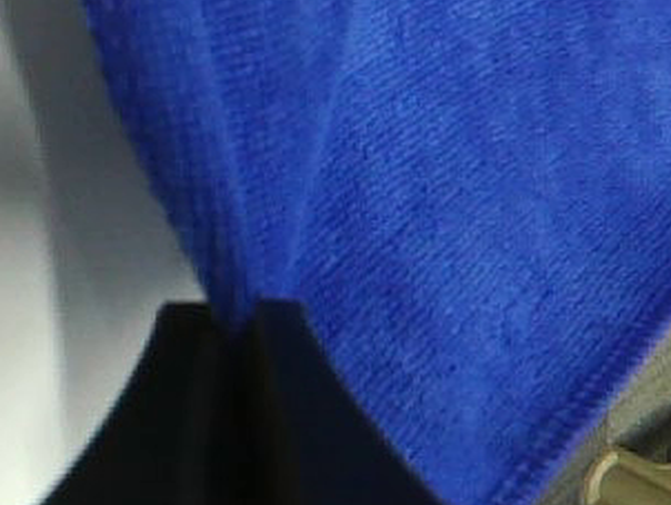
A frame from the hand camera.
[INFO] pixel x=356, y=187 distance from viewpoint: 16.3 cm
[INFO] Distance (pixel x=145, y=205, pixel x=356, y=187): 3.2 cm
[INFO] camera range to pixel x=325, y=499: 8.3 cm
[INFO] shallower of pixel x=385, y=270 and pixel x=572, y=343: pixel x=385, y=270
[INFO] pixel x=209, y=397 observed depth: 9.7 cm
